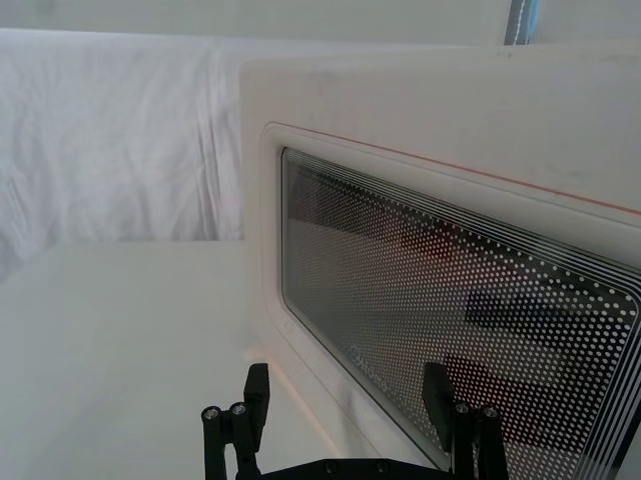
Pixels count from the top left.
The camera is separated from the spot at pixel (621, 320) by 5.2 in.
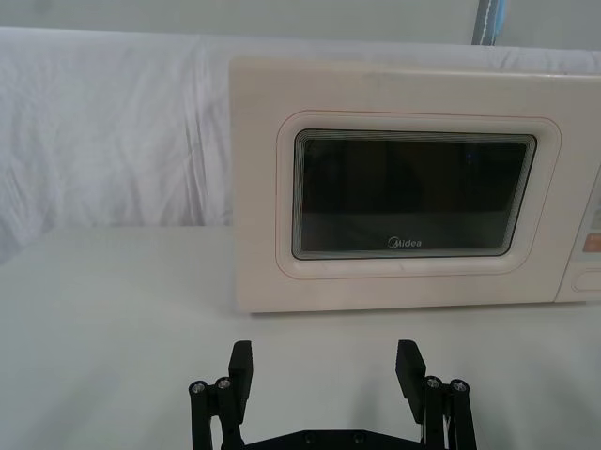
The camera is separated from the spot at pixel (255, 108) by 11.8 in.
